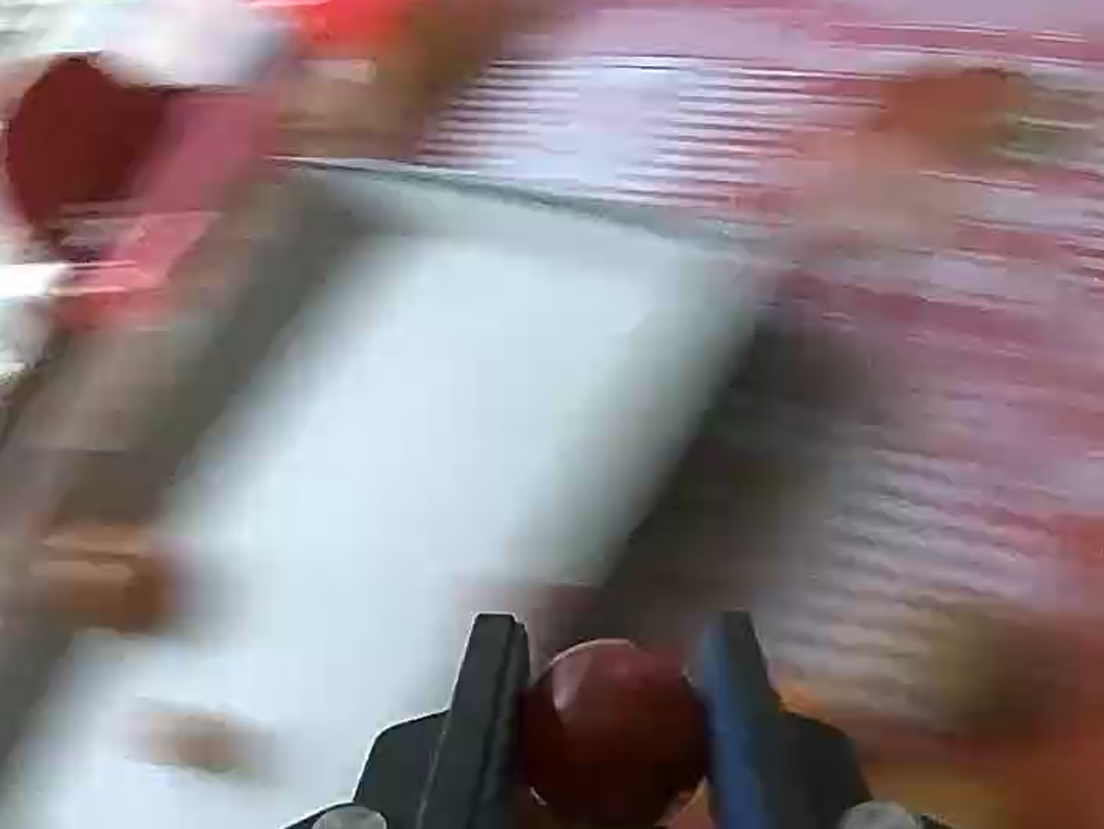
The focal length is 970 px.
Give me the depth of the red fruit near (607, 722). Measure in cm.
About 9.9cm from the camera.
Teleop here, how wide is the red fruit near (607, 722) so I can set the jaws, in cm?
The red fruit near (607, 722): about 2.1cm.
